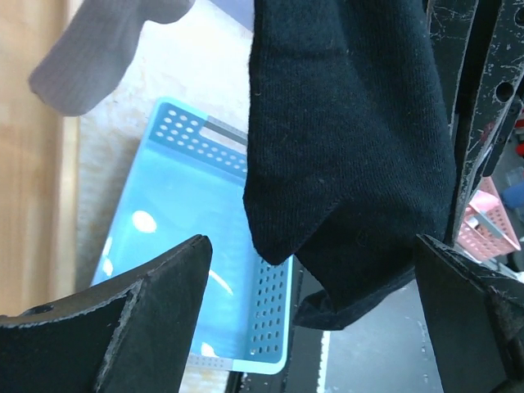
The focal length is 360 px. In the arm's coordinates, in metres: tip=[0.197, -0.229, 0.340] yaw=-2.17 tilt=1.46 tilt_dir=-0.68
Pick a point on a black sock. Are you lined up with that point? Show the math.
Black sock: pixel (350, 180)
Going straight down, the gripper lands at: (134, 346)
Offset right in the image ≈ 0.002 m
Offset up in the image ≈ 0.017 m
Image right, in the arm's axes = (cos(yaw), sin(yaw)) = (cos(-2.17), sin(-2.17)) = (-0.564, -0.826)
Image up, in the arm's axes = (-sin(yaw), cos(yaw)) = (0.826, -0.564)
Move = offset right · image right + offset up · image up = 0.002 · (-0.564, -0.826) + 0.017 · (0.826, -0.564) = (0.013, -0.011) m
Target = tip + move = (0.197, -0.229) + (0.013, -0.011) = (0.210, -0.240) m
Length of the move = √(0.013² + (-0.011)²) = 0.017 m
Lined up (within 0.02 m)? 0.017 < 0.02, so yes
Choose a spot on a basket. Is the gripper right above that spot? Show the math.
Basket: pixel (182, 202)
Going straight down, the gripper lands at: (134, 346)
Offset right in the image ≈ 0.017 m
Offset up in the image ≈ 0.185 m
Image right, in the arm's axes = (cos(yaw), sin(yaw)) = (cos(-2.17), sin(-2.17)) = (-0.564, -0.826)
Image up, in the arm's axes = (-sin(yaw), cos(yaw)) = (0.826, -0.564)
Move = offset right · image right + offset up · image up = 0.017 · (-0.564, -0.826) + 0.185 · (0.826, -0.564) = (0.143, -0.118) m
Target = tip + move = (0.197, -0.229) + (0.143, -0.118) = (0.340, -0.347) m
Length of the move = √(0.143² + (-0.118)²) = 0.185 m
Lined up (within 0.02 m)? 0.185 ≥ 0.02, so no
